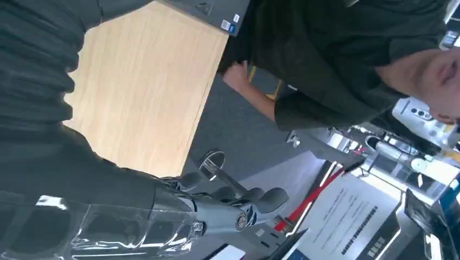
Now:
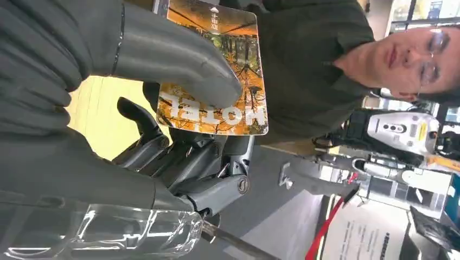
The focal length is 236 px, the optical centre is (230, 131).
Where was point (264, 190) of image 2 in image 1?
[271, 144]
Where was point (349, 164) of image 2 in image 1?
[362, 139]
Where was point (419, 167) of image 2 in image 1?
[432, 156]
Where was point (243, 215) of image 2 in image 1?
[246, 162]
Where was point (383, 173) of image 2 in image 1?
[393, 154]
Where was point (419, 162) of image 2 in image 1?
[434, 153]
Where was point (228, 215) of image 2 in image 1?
[232, 159]
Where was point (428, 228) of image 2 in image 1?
[417, 211]
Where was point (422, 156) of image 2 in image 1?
[440, 148]
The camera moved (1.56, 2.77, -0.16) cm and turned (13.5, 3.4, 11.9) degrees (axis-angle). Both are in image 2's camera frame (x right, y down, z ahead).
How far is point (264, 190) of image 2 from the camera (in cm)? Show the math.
Match in image 1: (271, 144)
Lens distortion: small
With the camera's turn undone = (271, 144) rotated by (-13.5, -3.4, -11.9) degrees = (266, 193)
Parallax in y = 193 - 190 = 3 px, too small to triangulate
Estimated depth: about 313.3 cm
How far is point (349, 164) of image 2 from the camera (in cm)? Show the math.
Match in image 1: (362, 139)
Lens distortion: small
With the camera's turn undone = (362, 139) rotated by (-13.5, -3.4, -11.9) degrees = (351, 168)
Parallax in y = 168 - 164 = 4 px, too small to triangulate
Estimated depth: about 176.6 cm
